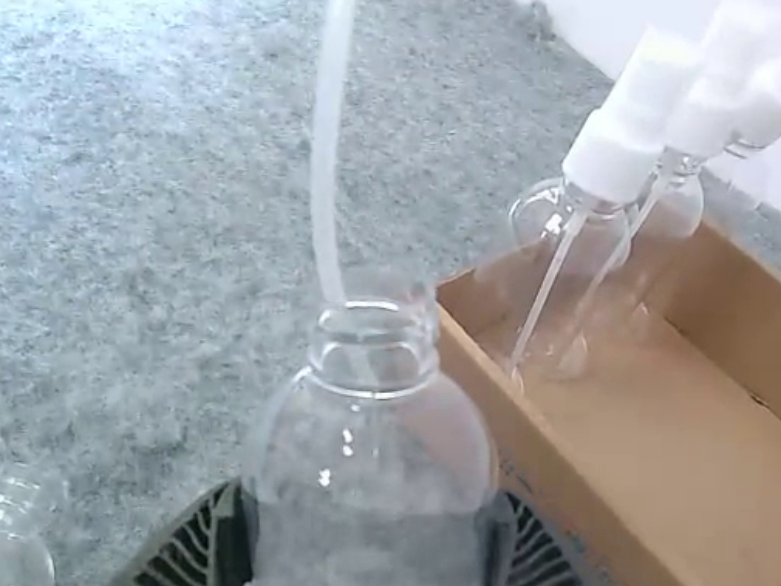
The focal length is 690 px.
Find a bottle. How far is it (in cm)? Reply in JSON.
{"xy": [337, 526], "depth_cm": 12.1}
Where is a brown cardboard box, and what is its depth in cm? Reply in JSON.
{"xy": [698, 464], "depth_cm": 30.1}
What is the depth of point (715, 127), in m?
0.22
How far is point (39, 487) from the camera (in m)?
0.23
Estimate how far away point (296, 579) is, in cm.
12.6
